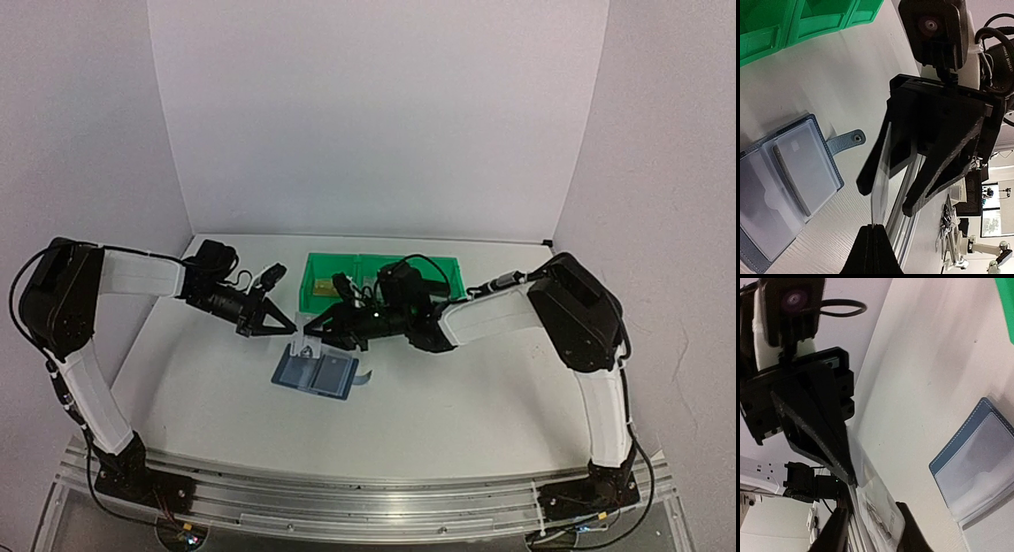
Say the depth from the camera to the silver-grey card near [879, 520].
Roughly 3.2 in from the viewpoint.

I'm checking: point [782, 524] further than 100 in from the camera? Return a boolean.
False

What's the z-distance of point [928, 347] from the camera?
Roughly 10.5 in.

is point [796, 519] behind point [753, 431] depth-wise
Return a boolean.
True

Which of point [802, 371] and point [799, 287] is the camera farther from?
Point [802, 371], it's more distant.

